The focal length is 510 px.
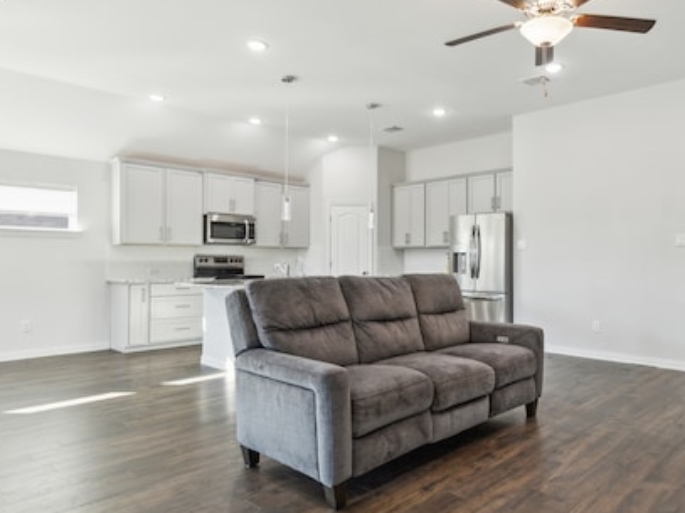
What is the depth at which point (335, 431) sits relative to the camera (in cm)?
224

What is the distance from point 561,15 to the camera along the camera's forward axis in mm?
2614

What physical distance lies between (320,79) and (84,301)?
395cm

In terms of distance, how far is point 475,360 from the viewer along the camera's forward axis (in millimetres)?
3056

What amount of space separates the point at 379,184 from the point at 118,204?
11.3 feet

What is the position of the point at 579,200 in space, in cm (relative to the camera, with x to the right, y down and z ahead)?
(264, -62, 528)

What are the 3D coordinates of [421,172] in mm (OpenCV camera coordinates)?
(1275, -1323, 7859)

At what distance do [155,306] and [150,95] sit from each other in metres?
2.45

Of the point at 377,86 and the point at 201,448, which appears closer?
the point at 201,448

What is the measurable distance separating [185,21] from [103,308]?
4087 mm

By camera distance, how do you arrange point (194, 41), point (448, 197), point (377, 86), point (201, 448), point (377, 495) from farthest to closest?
point (448, 197)
point (377, 86)
point (194, 41)
point (201, 448)
point (377, 495)

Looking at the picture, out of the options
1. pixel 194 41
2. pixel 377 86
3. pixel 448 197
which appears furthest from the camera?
pixel 448 197

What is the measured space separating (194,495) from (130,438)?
3.40 ft

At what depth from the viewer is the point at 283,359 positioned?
2562 millimetres

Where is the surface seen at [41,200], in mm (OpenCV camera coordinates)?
(-3377, -635, 6405)

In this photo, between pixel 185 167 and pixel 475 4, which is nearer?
pixel 475 4

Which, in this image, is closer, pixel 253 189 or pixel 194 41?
pixel 194 41

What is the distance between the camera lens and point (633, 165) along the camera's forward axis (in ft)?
15.9

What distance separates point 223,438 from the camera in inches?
130

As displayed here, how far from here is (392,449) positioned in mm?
2481

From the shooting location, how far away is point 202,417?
147 inches

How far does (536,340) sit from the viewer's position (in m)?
3.39

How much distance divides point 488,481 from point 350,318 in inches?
48.3
